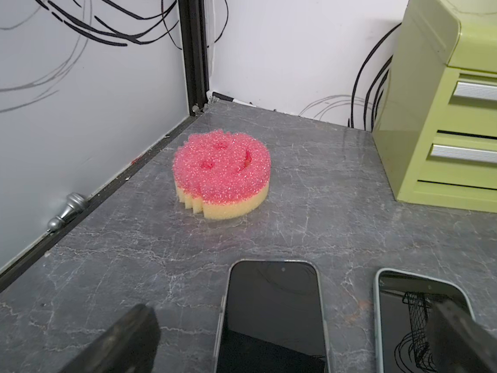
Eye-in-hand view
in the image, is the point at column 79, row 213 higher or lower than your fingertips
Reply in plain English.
The point at column 79, row 213 is higher in the image.

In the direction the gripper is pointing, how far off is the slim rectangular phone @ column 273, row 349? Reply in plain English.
Close to 55 millimeters.

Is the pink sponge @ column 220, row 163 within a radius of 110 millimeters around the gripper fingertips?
No.

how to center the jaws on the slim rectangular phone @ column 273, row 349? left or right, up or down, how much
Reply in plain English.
12 millimeters to the left and 110 millimeters down.

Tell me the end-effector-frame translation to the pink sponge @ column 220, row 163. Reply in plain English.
Shift 72 millimeters to the left, 57 millimeters down and 197 millimeters forward.

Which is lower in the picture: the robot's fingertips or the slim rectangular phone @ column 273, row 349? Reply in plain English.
In the picture, the slim rectangular phone @ column 273, row 349 appears lower than the robot's fingertips.

